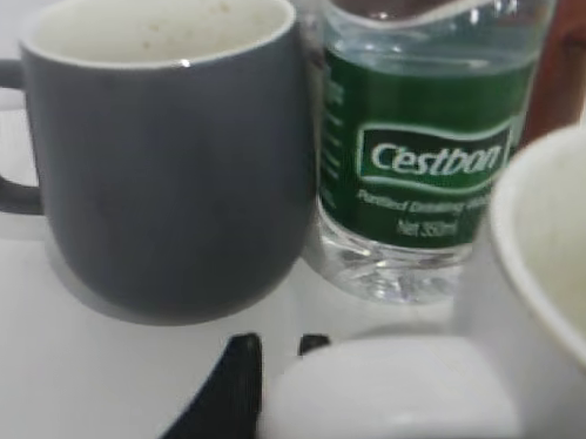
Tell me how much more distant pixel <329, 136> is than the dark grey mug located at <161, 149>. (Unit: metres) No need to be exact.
That's about 0.03 m.

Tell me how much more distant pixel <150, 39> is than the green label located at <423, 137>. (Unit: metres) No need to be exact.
That's about 0.05 m.

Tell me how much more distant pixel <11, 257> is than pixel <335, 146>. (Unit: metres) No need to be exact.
That's about 0.04 m.

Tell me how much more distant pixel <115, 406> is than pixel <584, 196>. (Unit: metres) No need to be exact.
That's about 0.05 m.

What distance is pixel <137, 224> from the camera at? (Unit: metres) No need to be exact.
Roughly 0.16 m.

